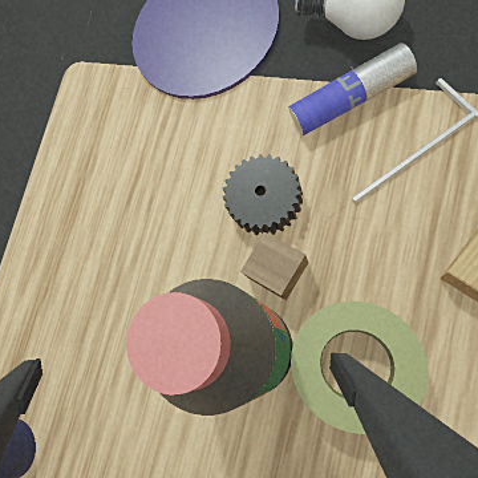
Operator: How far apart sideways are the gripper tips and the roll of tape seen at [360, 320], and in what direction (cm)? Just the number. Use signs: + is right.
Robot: 8.2
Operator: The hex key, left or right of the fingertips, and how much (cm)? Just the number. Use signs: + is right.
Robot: 12.5
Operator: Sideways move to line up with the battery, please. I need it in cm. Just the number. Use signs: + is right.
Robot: 8.9
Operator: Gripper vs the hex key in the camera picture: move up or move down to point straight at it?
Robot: up
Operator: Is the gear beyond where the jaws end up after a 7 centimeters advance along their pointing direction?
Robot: yep
